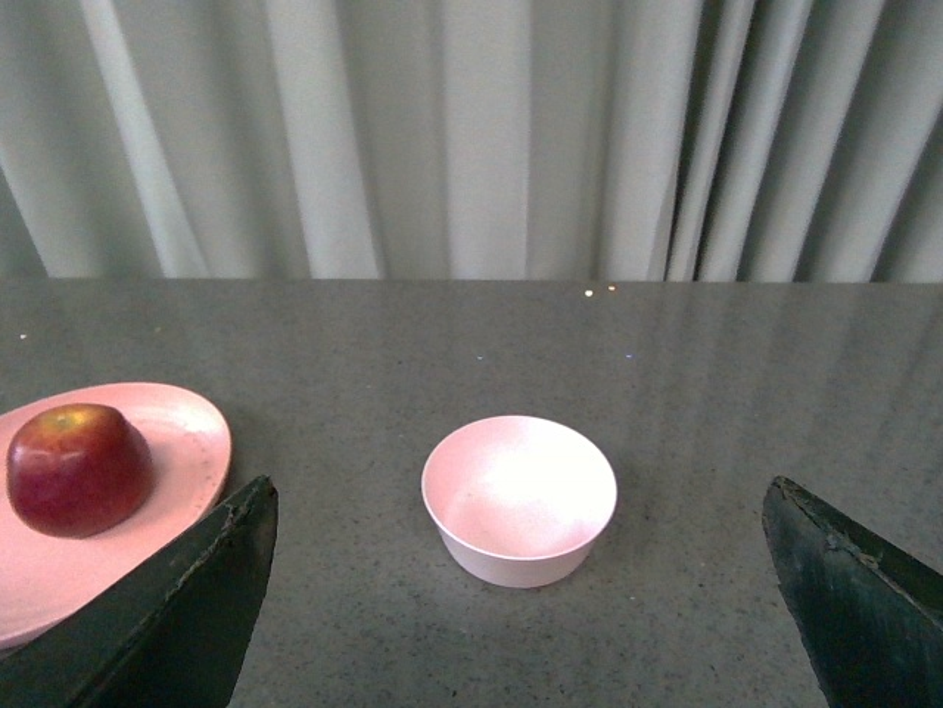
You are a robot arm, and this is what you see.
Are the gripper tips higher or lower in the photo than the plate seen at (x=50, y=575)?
higher
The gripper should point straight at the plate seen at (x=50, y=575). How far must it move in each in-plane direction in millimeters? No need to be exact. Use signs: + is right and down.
(-271, 228)
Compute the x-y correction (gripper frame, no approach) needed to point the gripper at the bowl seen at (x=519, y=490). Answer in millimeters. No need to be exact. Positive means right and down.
(26, 230)
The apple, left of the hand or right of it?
left
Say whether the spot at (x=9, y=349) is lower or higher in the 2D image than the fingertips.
higher
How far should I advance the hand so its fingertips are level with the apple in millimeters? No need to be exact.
210
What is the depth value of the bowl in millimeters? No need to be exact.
434
